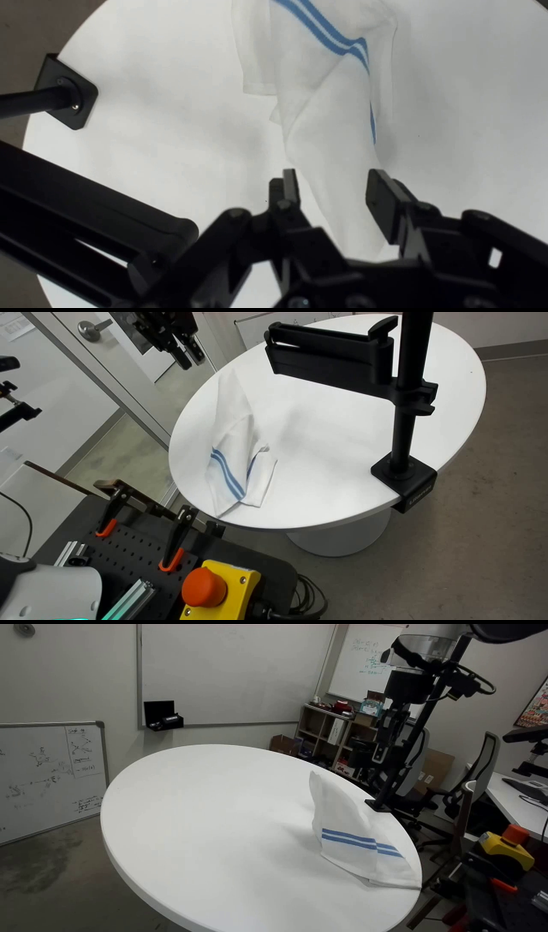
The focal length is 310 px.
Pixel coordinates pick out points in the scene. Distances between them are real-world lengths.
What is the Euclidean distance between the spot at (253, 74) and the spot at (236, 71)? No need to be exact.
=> 2 cm
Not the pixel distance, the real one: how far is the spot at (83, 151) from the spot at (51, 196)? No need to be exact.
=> 28 cm
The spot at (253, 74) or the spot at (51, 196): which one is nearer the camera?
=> the spot at (51, 196)
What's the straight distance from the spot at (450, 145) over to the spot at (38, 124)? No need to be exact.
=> 59 cm
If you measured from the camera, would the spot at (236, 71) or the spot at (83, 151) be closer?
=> the spot at (236, 71)
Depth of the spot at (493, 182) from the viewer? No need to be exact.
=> 40 cm
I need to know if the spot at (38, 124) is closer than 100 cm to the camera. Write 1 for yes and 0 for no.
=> 1
